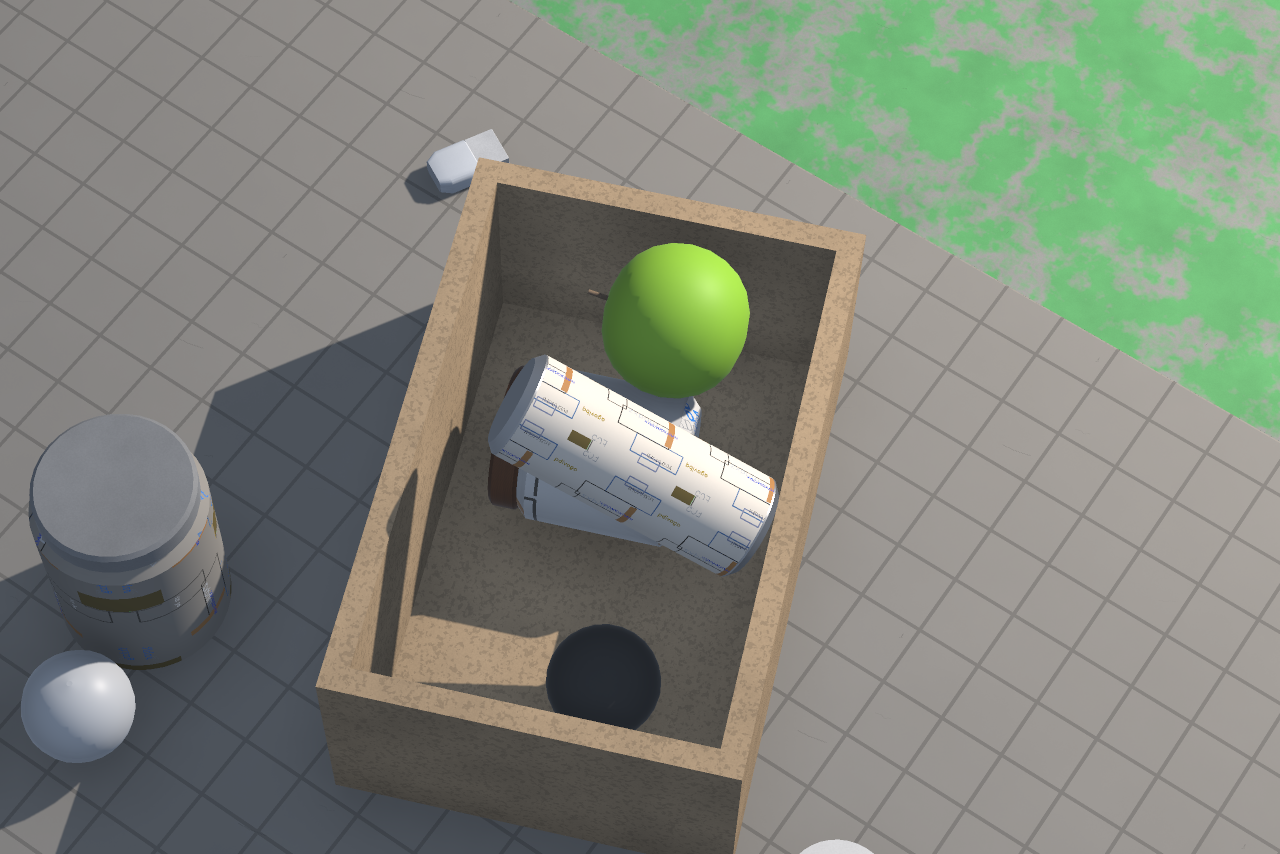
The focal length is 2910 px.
Q: Order the jar at <130, 541> and the plug at <462, 161> by distance to the camera: which is closest?
A: The jar.
Q: distance camera the ball at <78, 706>
A: 1.40 m.
Q: How far does the camera sit from the spot at pixel <594, 808>?
A: 1.39 m.
Q: How far does the spot at pixel <625, 764> lie from the point of view of this shot?
A: 1.33 m.
Q: Tell me how far into the scene the spot at pixel <550, 554> sits, measured from the camera.
A: 1.50 m.
Q: Can you tell how far the spot at pixel <742, 272> is from the camera?
A: 1.49 m.
Q: Find the distance between the spot at pixel <292, 489> and the camera.
A: 1.52 m.
Q: How far is the spot at pixel <571, 201> from where the picture was taken?
A: 1.47 m.
